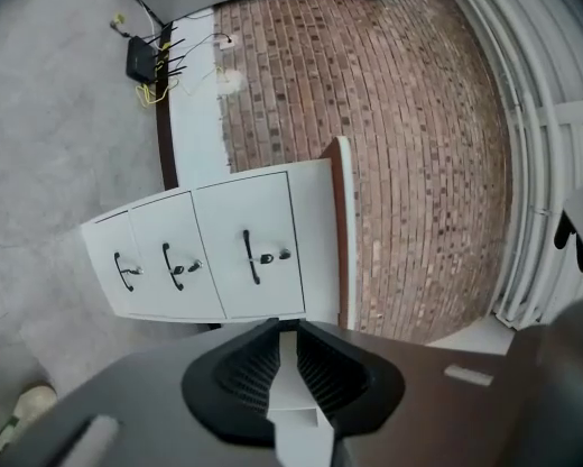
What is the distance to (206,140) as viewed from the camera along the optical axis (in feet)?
2.489

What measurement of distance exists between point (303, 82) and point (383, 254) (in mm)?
1032

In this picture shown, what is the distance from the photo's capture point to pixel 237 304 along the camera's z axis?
359 mm

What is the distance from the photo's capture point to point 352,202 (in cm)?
24.4

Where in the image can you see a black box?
(144, 61)

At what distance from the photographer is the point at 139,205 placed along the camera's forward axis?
300mm

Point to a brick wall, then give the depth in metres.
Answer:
(412, 124), 0.745 metres

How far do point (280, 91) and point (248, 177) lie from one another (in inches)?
29.51

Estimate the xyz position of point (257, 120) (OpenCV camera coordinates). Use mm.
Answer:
(-168, -564, 754)

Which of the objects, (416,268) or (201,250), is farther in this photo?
(416,268)

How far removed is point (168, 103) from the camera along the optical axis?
0.662 metres

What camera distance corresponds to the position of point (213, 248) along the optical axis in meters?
0.324

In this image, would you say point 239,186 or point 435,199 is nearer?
point 239,186

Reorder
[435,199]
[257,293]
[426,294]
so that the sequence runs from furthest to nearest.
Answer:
1. [426,294]
2. [435,199]
3. [257,293]

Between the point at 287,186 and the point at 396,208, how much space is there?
81.3 centimetres

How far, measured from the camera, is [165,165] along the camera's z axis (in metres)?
0.747

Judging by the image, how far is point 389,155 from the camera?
79.1 centimetres

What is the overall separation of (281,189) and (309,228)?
0.289ft

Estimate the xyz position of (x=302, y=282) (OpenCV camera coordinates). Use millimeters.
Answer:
(22, 101, 342)
